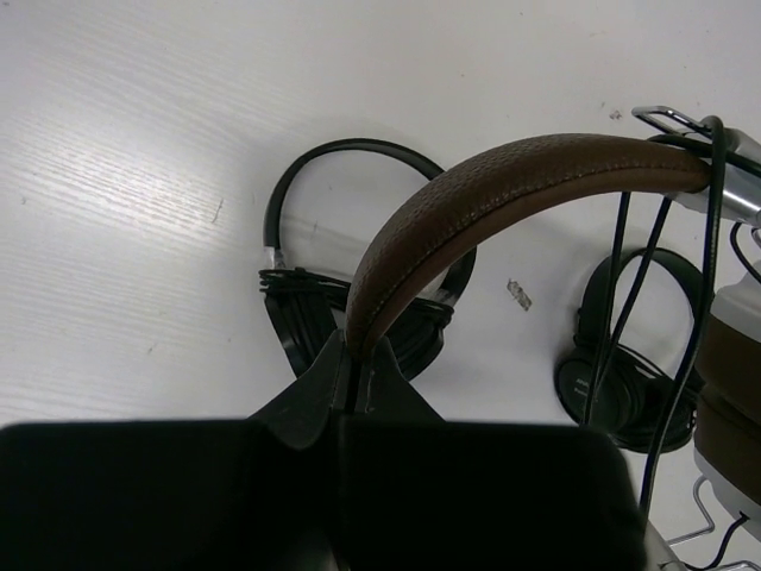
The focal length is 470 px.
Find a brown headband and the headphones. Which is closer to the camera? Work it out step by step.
Brown headband: at (519, 179), depth ≈ 11.0 cm
Headphones: at (302, 297), depth ≈ 27.7 cm
Compare the depths: 11.0 < 27.7
Closer to the camera: brown headband
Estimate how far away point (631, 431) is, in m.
0.37
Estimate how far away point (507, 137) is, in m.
0.35
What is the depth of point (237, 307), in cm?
31.9
